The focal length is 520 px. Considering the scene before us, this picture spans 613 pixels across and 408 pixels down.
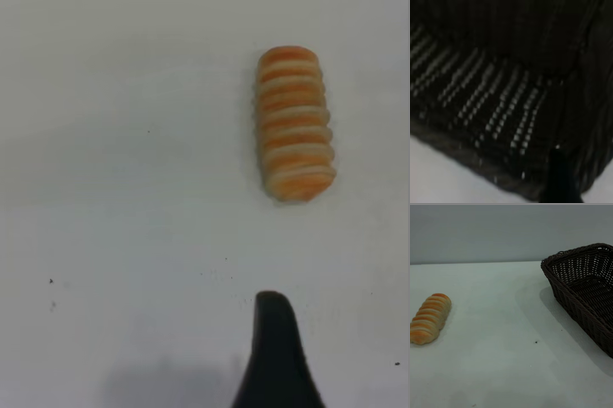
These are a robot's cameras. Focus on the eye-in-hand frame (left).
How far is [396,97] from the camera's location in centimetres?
51.0

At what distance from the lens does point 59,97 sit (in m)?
0.504

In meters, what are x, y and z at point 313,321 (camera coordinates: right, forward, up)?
(0.092, 0.441, -0.099)

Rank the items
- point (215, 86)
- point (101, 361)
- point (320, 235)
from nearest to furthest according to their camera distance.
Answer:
point (101, 361)
point (320, 235)
point (215, 86)

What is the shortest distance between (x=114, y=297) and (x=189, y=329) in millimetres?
69

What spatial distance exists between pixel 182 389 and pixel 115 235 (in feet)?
0.469

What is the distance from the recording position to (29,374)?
16.66 inches

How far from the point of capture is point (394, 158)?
49.0 centimetres

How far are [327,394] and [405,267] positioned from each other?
0.129m

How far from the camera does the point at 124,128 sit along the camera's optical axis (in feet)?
1.625

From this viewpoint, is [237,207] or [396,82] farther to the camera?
[396,82]

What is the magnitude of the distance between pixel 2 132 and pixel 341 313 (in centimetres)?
35.0

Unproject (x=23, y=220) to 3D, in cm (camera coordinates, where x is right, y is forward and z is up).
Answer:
(-16.1, 46.5, -1.5)

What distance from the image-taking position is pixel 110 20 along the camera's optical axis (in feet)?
1.749

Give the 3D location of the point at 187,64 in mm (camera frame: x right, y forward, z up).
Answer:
(-16, 519, 138)

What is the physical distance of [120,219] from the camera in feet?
1.531

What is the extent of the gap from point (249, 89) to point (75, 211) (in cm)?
20.5

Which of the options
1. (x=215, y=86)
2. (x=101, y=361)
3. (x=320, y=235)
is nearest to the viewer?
(x=101, y=361)

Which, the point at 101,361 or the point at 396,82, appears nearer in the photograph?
the point at 101,361

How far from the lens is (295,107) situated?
18.13 inches

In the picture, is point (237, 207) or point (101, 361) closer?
point (101, 361)

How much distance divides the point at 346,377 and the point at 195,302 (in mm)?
136

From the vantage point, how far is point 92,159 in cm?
48.5
